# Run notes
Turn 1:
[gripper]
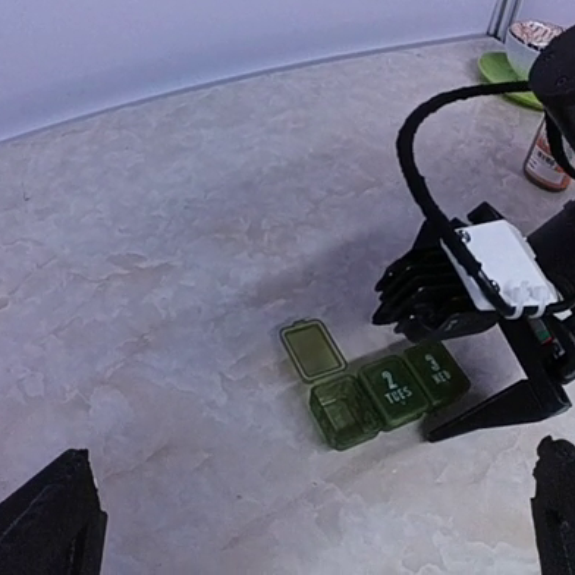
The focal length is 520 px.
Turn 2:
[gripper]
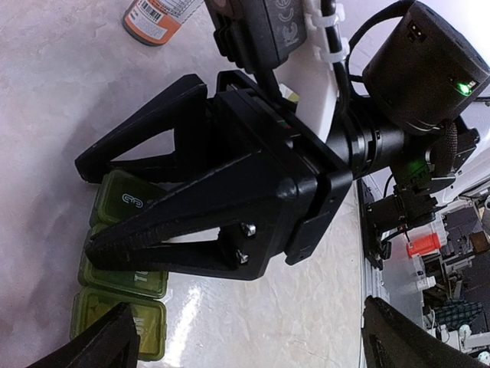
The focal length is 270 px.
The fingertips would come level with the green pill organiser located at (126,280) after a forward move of 0.014 m.
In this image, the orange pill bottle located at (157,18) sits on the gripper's left.
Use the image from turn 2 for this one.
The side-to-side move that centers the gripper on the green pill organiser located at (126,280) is 0.053 m left.
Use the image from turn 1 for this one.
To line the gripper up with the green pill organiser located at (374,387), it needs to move 0.035 m right.
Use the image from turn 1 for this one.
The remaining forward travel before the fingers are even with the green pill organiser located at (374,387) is 0.145 m.
